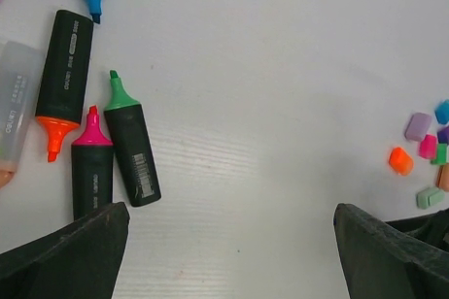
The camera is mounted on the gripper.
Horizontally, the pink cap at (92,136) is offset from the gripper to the left.
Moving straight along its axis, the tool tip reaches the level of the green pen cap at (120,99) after 5 inches.
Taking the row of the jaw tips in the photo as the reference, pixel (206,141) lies above it.
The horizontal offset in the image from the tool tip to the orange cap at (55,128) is 5 inches left.
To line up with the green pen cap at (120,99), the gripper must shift left.
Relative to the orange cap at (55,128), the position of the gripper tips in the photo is lower.
